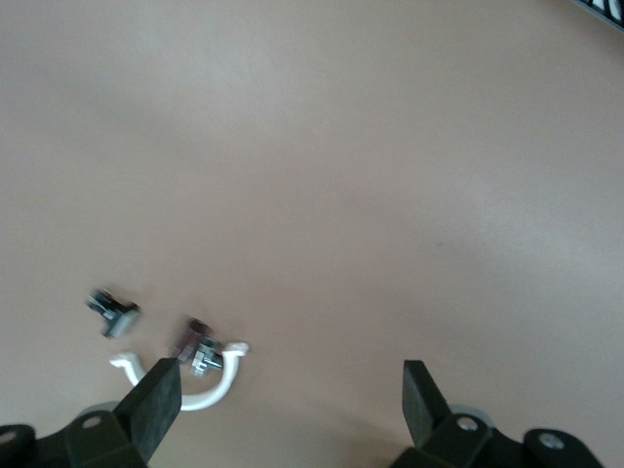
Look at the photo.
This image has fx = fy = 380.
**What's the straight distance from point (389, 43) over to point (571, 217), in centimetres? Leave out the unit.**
31.8

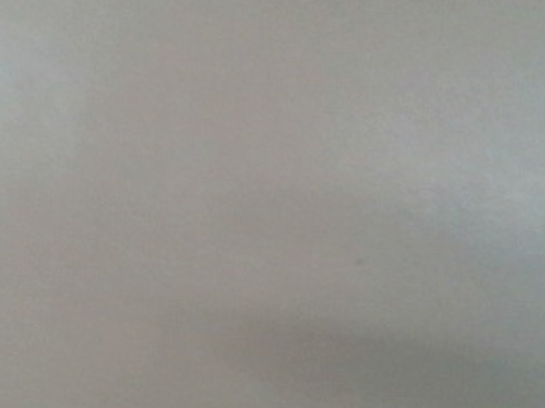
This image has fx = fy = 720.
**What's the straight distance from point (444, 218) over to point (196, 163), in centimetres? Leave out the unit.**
16.4

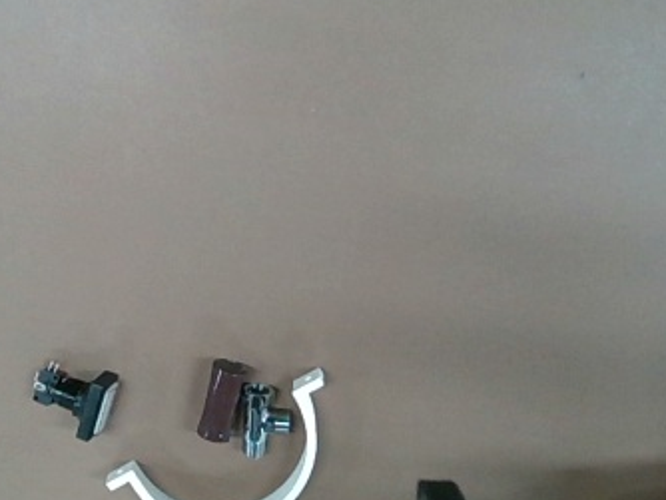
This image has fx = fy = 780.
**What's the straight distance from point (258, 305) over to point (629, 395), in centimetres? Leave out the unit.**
31.2

